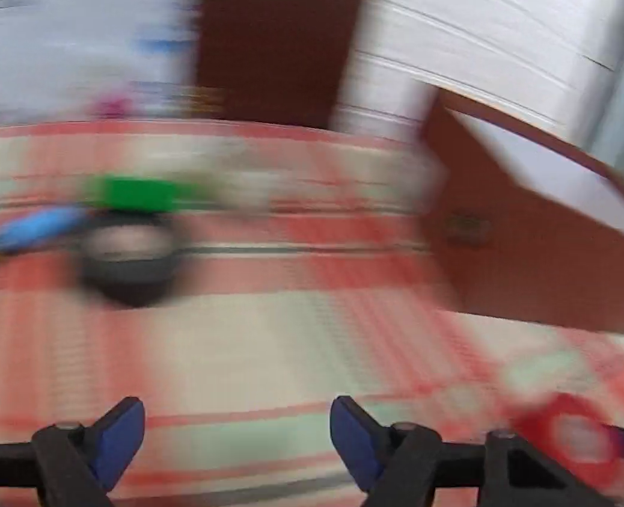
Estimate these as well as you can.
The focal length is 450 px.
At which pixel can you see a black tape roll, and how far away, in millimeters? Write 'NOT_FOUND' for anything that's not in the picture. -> (128, 267), 230 millimetres
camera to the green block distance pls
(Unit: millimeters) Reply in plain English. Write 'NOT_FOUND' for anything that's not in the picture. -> The camera depth at the green block is 257 millimetres.
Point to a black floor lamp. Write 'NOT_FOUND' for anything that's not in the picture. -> NOT_FOUND
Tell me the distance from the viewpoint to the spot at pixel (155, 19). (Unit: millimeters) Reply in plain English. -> The spot at pixel (155, 19) sits 389 millimetres from the camera.
